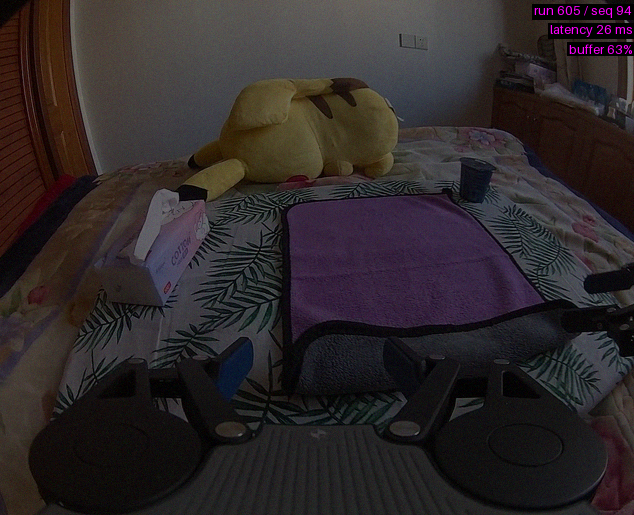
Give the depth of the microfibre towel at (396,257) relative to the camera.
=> 32.4 centimeters
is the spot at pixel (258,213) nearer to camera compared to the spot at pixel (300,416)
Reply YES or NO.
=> NO
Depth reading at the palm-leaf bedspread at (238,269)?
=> 32.3 centimeters
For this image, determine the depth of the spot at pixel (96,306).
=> 27.8 centimeters
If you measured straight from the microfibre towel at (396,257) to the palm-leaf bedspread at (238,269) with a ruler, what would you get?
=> 17.8 centimeters
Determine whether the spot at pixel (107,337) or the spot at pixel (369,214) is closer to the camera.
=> the spot at pixel (107,337)
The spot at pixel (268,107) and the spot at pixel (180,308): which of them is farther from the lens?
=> the spot at pixel (268,107)
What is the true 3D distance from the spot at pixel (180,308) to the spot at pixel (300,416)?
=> 17.0 centimeters
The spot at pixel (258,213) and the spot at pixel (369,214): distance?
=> 16.3 centimeters
